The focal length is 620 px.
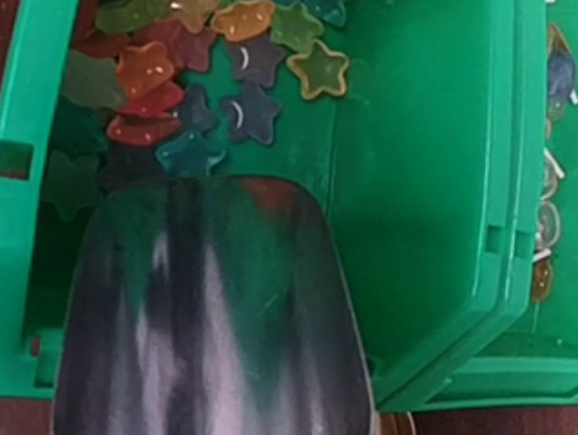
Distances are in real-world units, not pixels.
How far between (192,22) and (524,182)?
109 mm

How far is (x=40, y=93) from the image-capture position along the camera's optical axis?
10.4 centimetres

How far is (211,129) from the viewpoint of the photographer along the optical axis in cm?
19.3

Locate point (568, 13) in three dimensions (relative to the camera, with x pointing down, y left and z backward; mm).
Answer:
(-88, -122, -239)

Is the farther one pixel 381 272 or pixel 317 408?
pixel 381 272

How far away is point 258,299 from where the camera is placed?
113 millimetres

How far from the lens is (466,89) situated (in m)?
0.159

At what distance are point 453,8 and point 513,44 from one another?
0.022 metres

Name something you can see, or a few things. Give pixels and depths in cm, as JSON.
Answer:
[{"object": "scoop", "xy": [212, 357], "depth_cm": 10.4}]

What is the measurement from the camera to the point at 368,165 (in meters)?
0.197

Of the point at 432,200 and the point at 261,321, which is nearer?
the point at 261,321

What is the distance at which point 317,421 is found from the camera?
0.103m

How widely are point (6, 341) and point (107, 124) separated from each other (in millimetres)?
77

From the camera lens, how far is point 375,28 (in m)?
0.202

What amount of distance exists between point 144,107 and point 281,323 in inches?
3.78

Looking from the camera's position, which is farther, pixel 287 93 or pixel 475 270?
pixel 287 93

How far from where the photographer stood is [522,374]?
206 millimetres

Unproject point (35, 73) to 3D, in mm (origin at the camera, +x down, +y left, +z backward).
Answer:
(-27, 46, -104)
